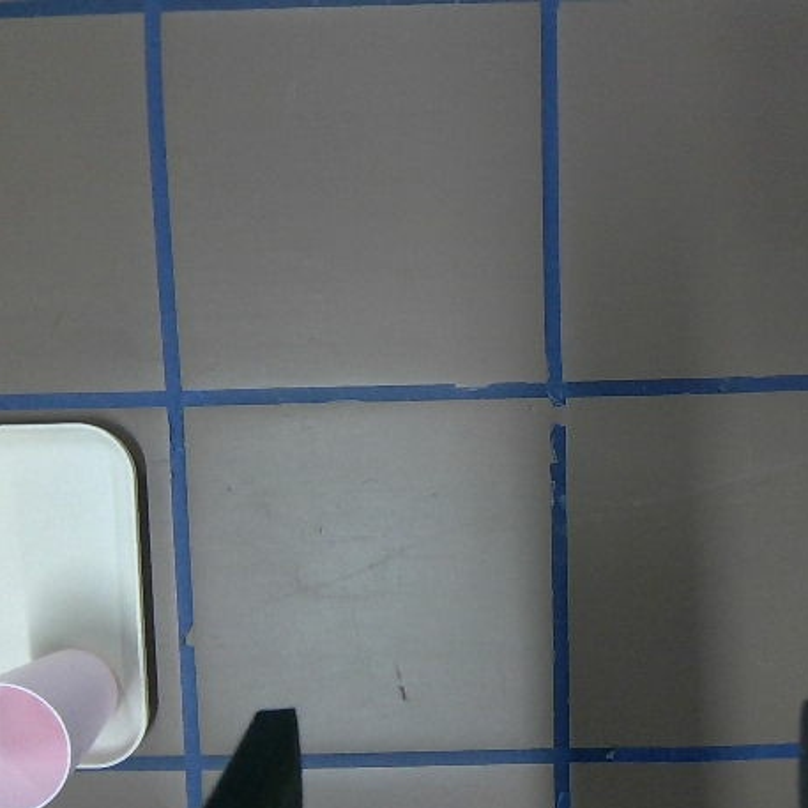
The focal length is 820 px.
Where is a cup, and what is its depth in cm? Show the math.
Position in the image: (11, 738)
Edge pixels: (4, 673), (56, 793)
Size in the image = √((56 - 4)² + (793 - 673)²) = 131 px
Actual size ≈ 7.3 cm
Distance from the camera = focal length · actual size / size in the image = 820 · 7.3 / 131 = 45.7 cm
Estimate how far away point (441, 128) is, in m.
0.500
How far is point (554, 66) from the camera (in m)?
0.497
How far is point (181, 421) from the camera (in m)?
0.517
